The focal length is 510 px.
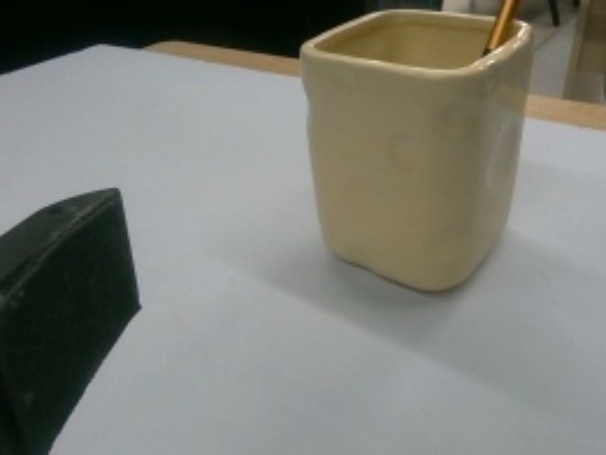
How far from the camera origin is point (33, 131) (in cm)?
46.5

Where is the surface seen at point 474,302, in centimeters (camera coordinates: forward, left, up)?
(23.3, -8.1, -3.6)

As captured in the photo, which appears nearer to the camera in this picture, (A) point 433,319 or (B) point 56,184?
(A) point 433,319

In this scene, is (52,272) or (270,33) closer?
(52,272)

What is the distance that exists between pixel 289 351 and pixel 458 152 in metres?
0.112

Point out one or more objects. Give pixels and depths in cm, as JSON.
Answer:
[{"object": "cup", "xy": [414, 142], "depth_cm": 19.2}]

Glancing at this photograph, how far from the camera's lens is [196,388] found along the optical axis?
0.214 m

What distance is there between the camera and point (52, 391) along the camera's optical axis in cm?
7.1

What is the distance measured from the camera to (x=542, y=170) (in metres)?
0.321

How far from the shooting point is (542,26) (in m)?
2.891

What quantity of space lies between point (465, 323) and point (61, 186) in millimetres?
297

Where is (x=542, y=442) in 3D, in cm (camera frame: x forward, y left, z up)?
(17.3, -8.5, -7.6)

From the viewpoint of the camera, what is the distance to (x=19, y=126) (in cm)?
47.7

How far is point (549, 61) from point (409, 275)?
2.603 m

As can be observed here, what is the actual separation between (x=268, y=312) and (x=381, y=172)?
0.088m

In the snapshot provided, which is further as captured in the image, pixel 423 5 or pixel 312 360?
pixel 423 5

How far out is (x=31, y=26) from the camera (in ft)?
4.052

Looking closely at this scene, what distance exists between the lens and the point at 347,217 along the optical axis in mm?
240
